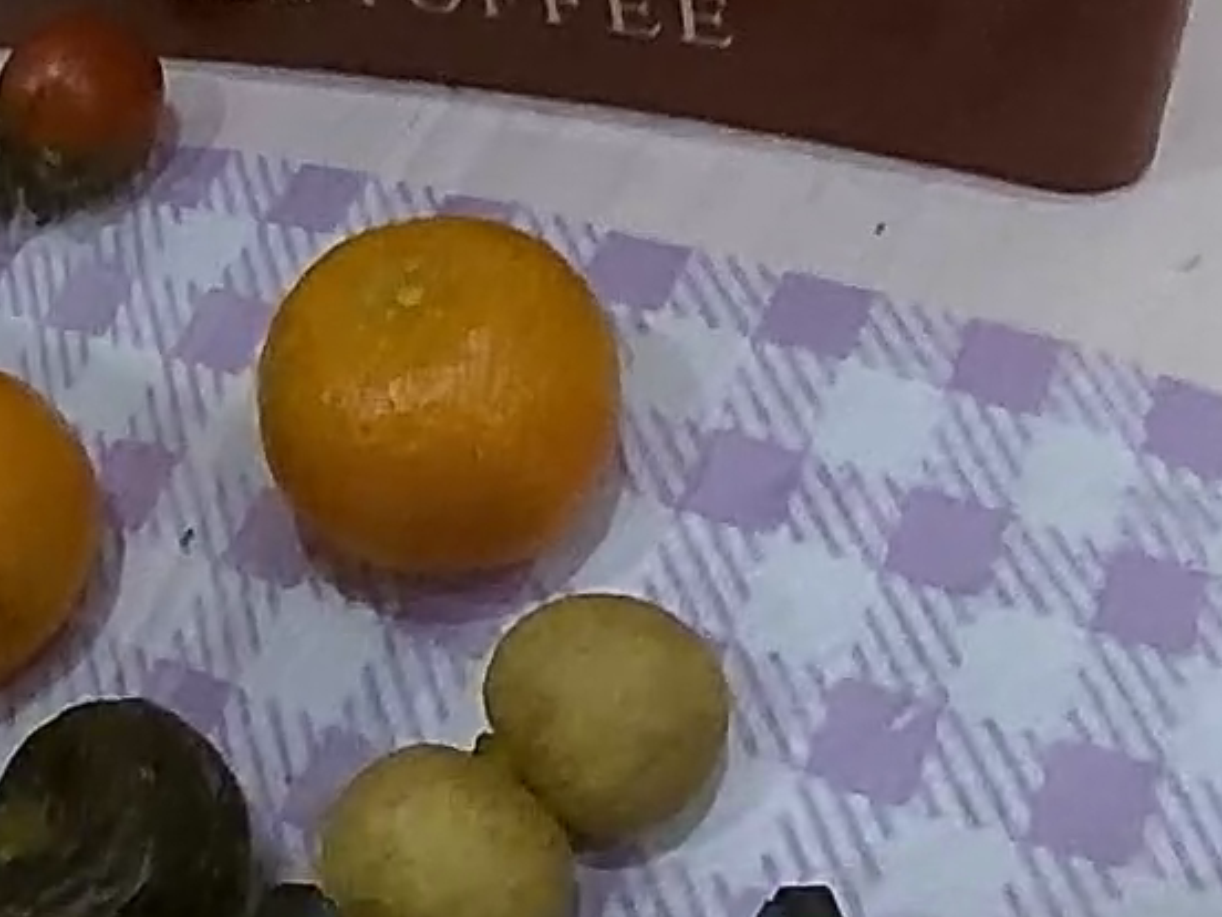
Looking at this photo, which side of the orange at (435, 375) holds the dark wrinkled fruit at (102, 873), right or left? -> Left
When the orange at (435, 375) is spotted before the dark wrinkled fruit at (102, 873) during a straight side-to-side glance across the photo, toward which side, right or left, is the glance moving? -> Left
